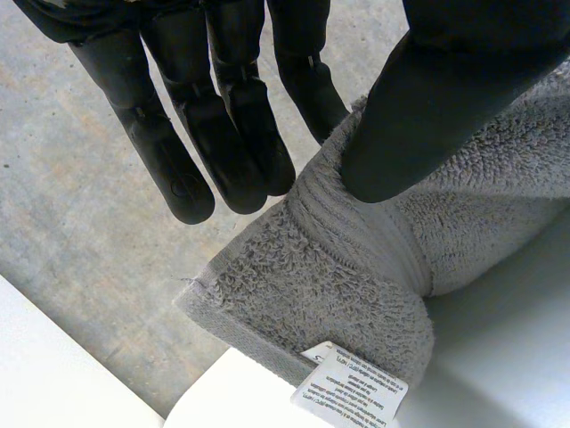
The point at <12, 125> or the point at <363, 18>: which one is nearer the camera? The point at <12, 125>
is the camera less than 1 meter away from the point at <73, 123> Yes
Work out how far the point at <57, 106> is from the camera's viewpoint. Around 0.559 meters
